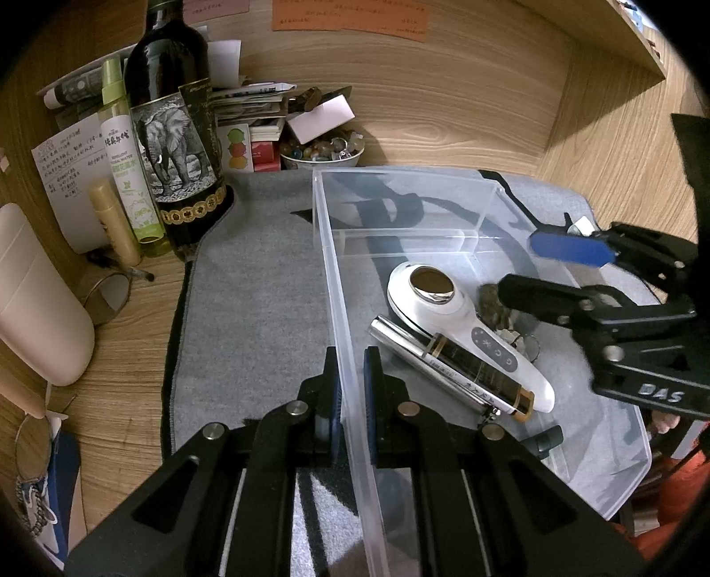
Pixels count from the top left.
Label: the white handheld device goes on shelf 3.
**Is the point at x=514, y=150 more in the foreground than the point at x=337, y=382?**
No.

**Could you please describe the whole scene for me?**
A black gripper is at the edge of a clear plastic container resting on a grey cloth on a wooden desk. Inside the container are a white handheld device, a silver tube-like item and a few other small things. Bottles, papers and a bowl of small items are gathered towards the back and left.

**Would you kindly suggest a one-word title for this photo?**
Tidying

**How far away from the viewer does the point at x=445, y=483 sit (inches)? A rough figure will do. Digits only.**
2

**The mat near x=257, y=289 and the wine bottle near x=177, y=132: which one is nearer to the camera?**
wine bottle

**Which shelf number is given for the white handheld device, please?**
Shelf 3

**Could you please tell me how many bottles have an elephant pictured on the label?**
There is one bottle with an elephant on its label.

